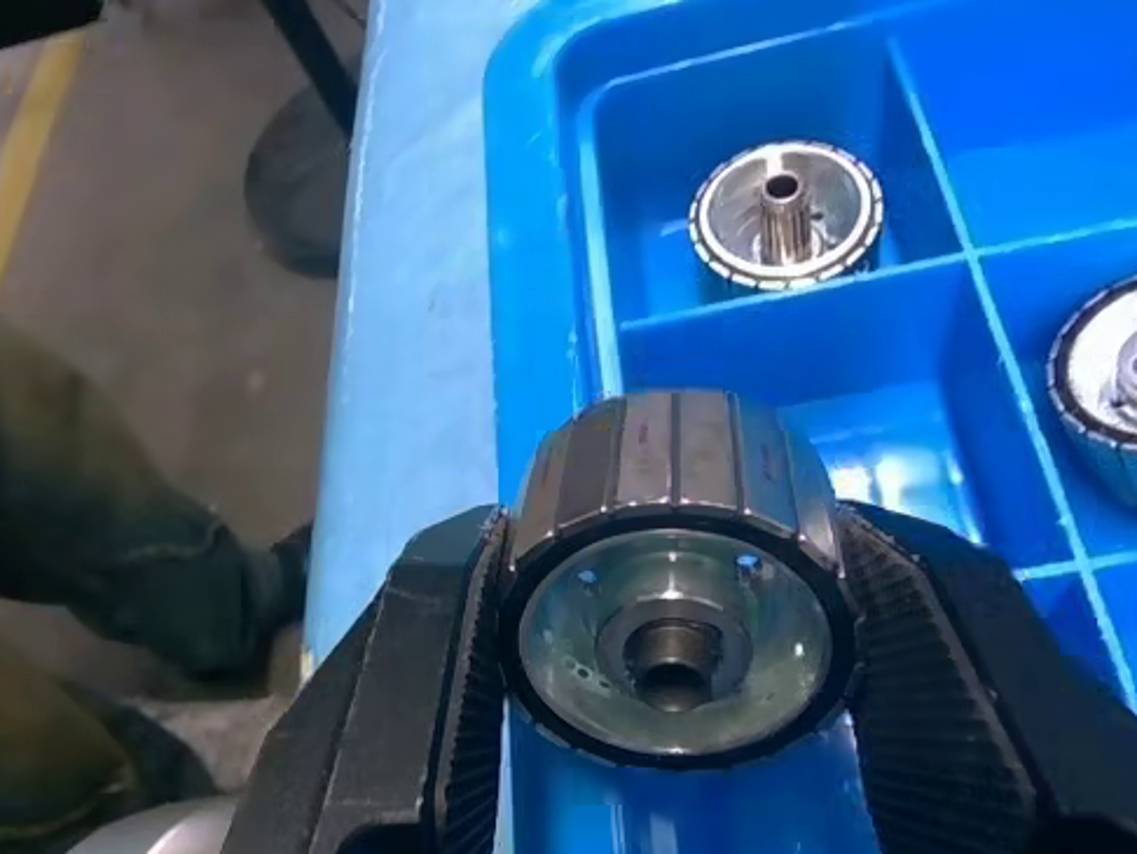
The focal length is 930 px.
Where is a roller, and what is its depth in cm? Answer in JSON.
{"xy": [787, 214], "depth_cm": 15.7}
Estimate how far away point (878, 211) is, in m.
0.156
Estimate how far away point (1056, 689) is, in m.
0.066
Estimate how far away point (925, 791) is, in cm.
7.4
